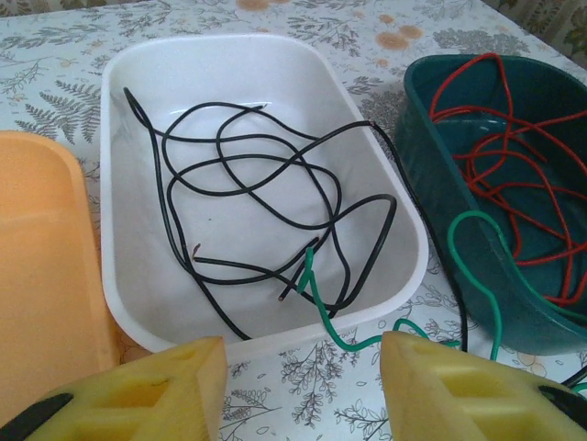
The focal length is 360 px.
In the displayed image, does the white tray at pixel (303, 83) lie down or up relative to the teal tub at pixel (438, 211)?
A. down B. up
B
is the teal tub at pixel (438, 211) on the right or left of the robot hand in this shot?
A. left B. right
B
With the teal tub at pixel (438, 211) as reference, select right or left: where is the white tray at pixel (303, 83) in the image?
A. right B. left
B
